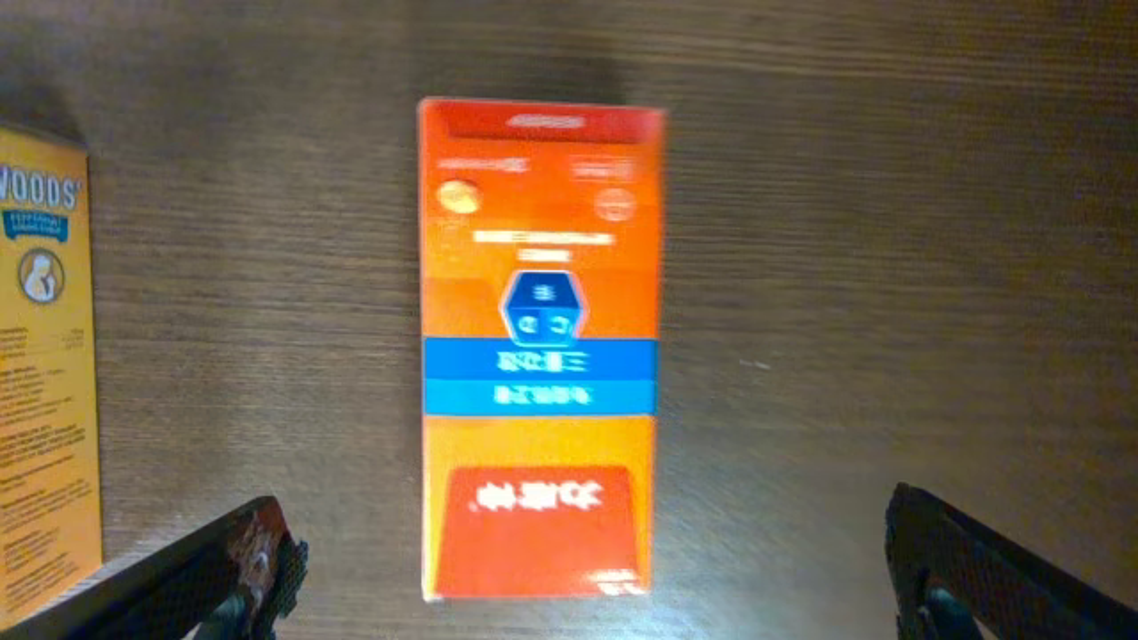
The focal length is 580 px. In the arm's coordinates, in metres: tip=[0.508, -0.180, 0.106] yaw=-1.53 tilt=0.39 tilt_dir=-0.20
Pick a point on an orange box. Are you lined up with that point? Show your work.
Orange box: at (537, 338)
Where the gripper would land: (539, 424)
Offset right in the picture ≈ -0.001 m
Offset up in the picture ≈ 0.026 m
Picture right, in the arm's axes = (cos(yaw), sin(yaw)) = (cos(-1.53), sin(-1.53)) = (0.041, -0.999)
Picture up, in the arm's axes = (-sin(yaw), cos(yaw)) = (0.999, 0.041)
Move = offset right × picture right + offset up × picture up = -0.001 × (0.041, -0.999) + 0.026 × (0.999, 0.041) = (0.026, 0.002) m
New position = tip + move = (0.508, -0.180) + (0.026, 0.002) = (0.534, -0.178) m
Length of the move = √(0.026² + 0.002²) = 0.026 m
Lined up (within 0.02 m)? 0.026 ≥ 0.02, so no
